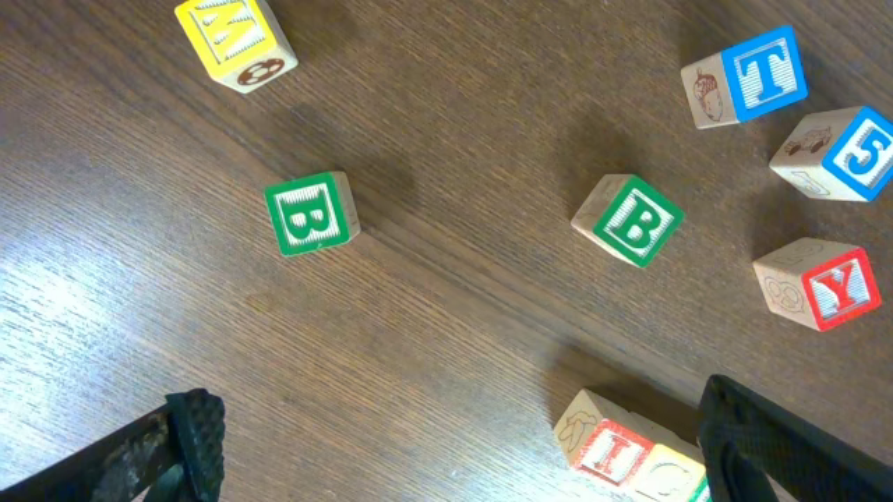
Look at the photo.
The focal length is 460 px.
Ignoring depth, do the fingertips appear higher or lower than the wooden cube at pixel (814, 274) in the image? Lower.
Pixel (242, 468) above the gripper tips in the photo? No.
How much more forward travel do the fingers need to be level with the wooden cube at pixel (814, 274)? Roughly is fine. 0.10 m.
